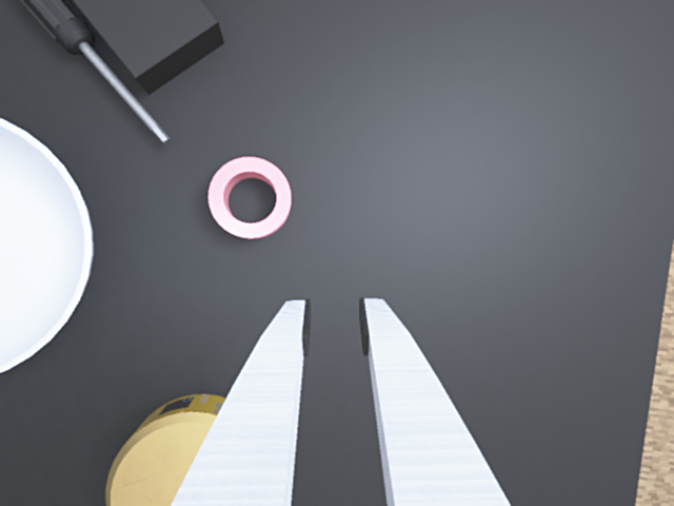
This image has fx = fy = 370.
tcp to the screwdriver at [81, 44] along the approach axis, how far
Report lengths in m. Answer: 0.151m
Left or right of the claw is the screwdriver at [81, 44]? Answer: left
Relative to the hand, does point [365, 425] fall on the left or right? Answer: right
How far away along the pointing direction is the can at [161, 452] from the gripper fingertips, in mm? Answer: 28mm
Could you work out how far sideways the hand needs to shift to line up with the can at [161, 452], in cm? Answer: left 9.4cm
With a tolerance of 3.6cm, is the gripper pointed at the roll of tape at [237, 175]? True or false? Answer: false
